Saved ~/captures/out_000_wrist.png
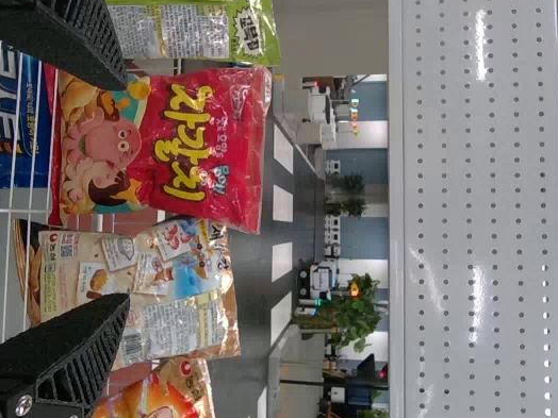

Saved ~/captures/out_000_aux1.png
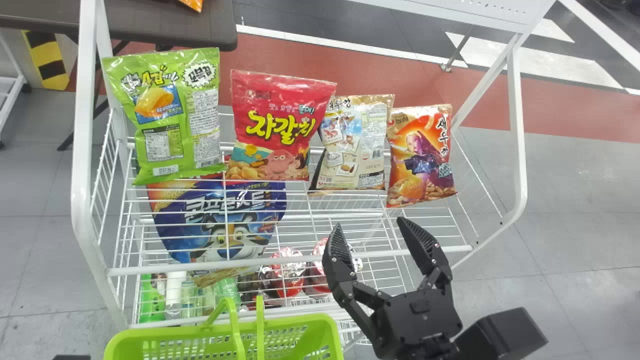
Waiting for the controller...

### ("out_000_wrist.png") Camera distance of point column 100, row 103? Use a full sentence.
The range from the camera to point column 100, row 103 is 41.1 centimeters.

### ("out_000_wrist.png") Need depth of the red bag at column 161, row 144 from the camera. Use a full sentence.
Judging by eye, the red bag at column 161, row 144 is 41.6 centimeters from the camera.

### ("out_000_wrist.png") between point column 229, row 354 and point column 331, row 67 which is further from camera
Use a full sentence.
Ranking point column 229, row 354 and point column 331, row 67 by depth, the farther comes out as point column 331, row 67.

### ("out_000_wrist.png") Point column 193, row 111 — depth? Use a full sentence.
Point column 193, row 111 is at a depth of 42.1 centimeters.

